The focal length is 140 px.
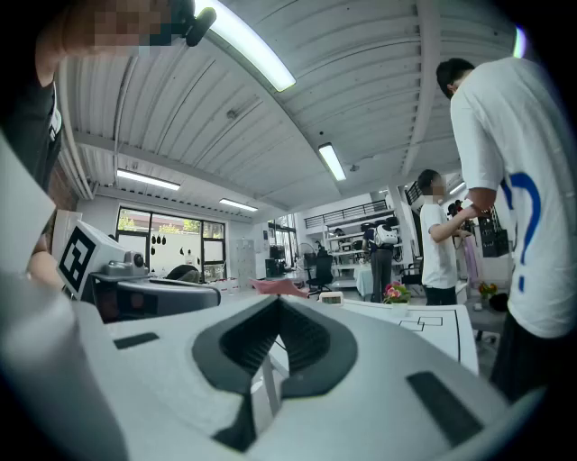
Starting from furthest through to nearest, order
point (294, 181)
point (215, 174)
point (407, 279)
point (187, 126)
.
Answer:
point (294, 181) > point (215, 174) > point (407, 279) > point (187, 126)

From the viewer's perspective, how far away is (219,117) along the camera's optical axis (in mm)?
1414

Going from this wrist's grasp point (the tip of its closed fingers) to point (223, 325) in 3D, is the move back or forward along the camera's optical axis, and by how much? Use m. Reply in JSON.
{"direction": "back", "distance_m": 0.047}

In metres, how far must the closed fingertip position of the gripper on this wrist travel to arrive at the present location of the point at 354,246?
3.56

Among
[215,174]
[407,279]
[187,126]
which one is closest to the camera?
[187,126]

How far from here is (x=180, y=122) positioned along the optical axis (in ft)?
4.30

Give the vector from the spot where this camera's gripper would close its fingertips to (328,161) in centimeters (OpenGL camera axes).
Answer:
(73.5, 117.5, -194.1)

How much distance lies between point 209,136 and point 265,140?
0.88 metres

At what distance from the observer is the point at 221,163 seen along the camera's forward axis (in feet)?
7.60

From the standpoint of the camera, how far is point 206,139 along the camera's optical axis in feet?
5.60

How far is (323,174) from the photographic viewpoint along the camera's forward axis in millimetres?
2930

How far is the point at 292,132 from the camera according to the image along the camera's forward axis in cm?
170.5

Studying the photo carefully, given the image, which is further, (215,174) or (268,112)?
(215,174)

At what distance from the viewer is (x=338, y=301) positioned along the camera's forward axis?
0.68 m

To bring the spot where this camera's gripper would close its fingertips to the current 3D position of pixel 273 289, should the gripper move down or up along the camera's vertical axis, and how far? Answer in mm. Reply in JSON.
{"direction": "down", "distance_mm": 646}

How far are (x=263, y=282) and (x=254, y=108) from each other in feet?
7.27

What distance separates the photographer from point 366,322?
59 mm

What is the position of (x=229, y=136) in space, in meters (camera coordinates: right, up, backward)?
(-0.834, 1.423, -1.755)

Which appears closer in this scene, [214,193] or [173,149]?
[173,149]

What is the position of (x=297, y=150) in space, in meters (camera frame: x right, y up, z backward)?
(0.241, 1.401, -2.211)

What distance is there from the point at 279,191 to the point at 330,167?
1706 mm

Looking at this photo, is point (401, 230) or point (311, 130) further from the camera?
point (401, 230)

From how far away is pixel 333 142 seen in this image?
2083 mm

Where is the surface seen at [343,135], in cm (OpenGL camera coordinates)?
(99.7, 158.0, -190.9)

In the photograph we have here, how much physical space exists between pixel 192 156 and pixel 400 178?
4948 millimetres

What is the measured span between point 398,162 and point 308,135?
2.43 m

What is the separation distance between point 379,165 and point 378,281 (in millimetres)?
2588
